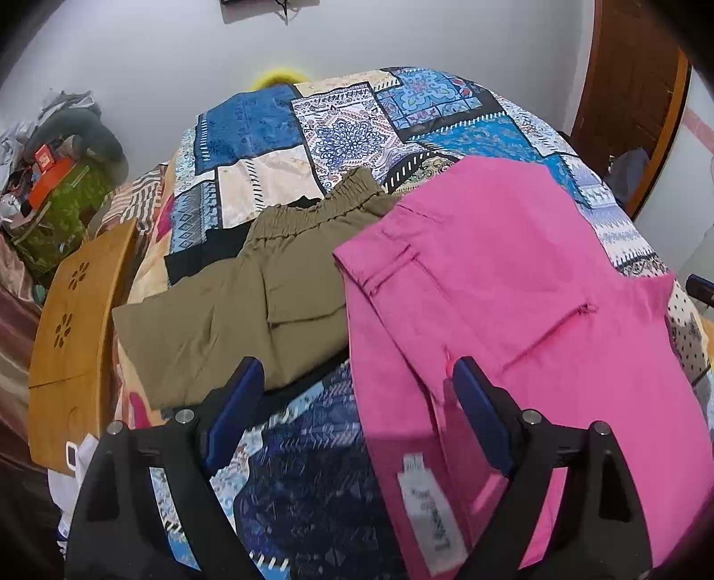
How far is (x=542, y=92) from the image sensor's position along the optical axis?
4.055 ft

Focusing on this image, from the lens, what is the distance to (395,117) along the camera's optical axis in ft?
1.503

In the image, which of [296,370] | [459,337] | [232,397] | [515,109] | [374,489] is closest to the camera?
[232,397]

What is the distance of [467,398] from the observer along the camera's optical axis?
9.0 centimetres

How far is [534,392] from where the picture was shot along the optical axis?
0.379 ft

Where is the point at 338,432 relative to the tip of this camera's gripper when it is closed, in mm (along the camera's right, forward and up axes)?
(-13, 31, -60)

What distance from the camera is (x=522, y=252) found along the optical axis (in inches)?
7.08

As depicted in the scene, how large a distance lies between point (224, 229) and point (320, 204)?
13.9 cm

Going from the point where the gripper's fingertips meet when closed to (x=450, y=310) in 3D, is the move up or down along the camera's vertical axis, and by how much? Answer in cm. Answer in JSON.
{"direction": "up", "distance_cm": 2.1}

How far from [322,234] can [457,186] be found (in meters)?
0.144

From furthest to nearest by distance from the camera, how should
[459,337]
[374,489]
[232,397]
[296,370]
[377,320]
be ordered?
1. [296,370]
2. [377,320]
3. [459,337]
4. [374,489]
5. [232,397]

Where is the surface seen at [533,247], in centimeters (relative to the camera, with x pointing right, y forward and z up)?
(13.8, 18.3, 3.2)

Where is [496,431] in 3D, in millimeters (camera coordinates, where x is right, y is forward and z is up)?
(42, 68, -44)

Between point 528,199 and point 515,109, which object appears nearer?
point 528,199

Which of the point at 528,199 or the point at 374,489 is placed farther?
the point at 528,199

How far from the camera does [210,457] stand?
55 millimetres

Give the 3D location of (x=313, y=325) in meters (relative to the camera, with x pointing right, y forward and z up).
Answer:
(-0.037, 0.225, -0.031)

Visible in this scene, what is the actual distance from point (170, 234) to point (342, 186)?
268 mm

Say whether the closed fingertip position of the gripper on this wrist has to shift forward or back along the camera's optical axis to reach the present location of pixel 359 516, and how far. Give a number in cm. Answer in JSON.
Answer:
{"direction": "back", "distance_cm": 2.2}

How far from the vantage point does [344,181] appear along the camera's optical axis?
304 mm

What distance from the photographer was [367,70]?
1032mm

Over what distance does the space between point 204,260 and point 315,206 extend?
0.155 m

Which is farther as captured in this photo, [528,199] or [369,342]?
[528,199]

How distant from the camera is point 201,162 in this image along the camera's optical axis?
1.318ft

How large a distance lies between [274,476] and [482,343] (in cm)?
17.2

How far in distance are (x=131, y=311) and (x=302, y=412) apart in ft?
0.746

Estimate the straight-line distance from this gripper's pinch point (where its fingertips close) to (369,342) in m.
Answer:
0.039
